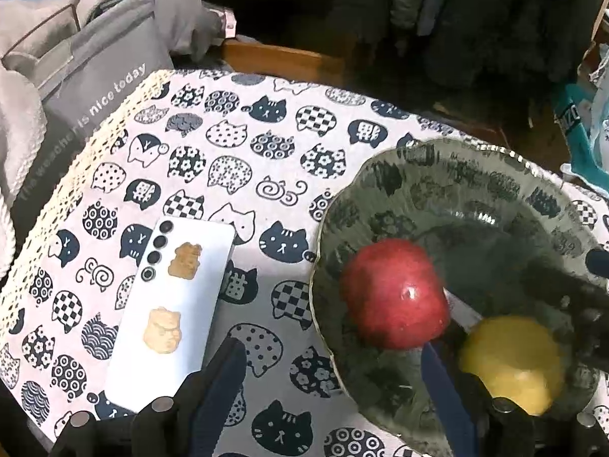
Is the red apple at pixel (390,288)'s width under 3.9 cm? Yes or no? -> no
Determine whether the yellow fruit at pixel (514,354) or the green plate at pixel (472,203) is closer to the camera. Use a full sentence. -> In the comparison between the yellow fruit at pixel (514,354) and the green plate at pixel (472,203), the closer to the camera is the yellow fruit.
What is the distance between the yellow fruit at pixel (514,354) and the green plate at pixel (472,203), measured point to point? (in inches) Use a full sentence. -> A string stretched from the yellow fruit at pixel (514,354) to the green plate at pixel (472,203) would measure 6.2 in.
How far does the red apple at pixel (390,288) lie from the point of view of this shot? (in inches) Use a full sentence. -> The camera is separated from the red apple at pixel (390,288) by 6.7 in.
